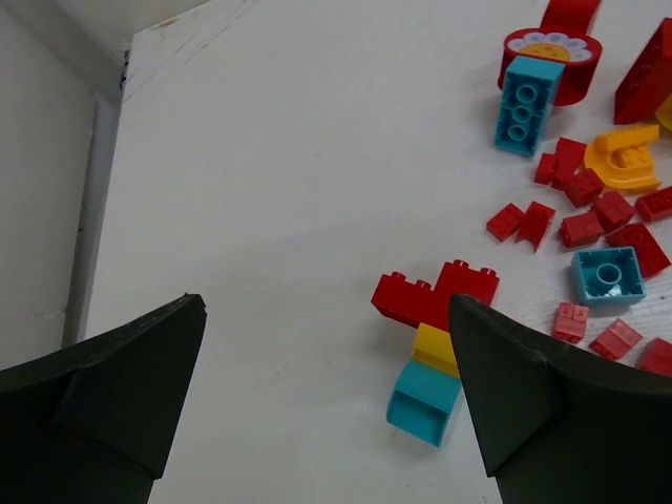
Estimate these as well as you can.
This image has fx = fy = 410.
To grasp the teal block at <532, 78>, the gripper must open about 34 mm.
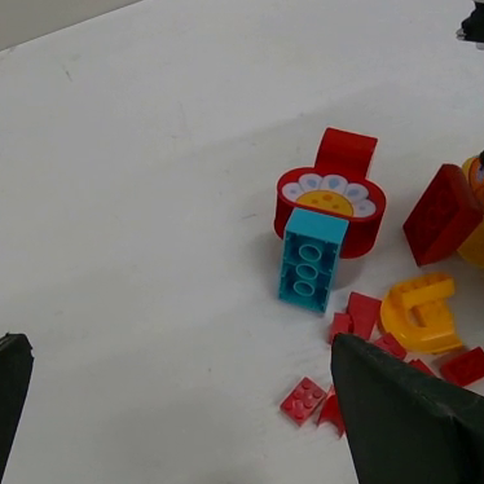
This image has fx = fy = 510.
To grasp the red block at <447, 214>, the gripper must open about 36 mm.
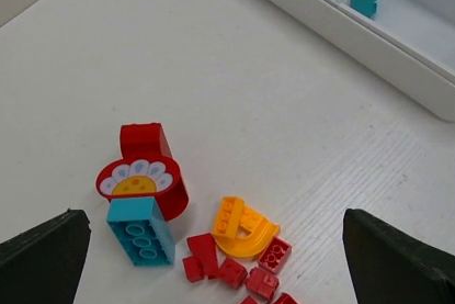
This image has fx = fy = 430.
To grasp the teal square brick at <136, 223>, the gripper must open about 36 mm.
